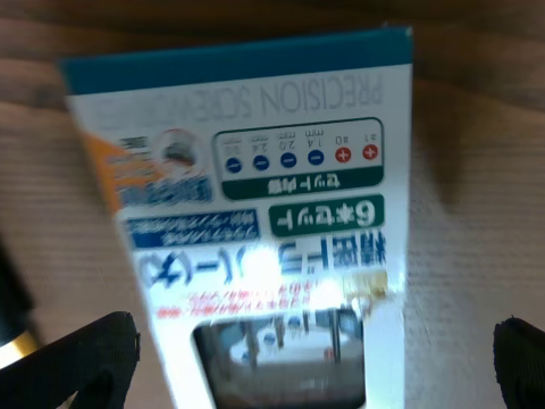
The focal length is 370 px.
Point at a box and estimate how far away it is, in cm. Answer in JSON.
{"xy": [248, 135], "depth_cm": 8.3}
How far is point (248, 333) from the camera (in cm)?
12.2
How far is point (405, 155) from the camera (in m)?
0.087
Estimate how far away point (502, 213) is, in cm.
11.9
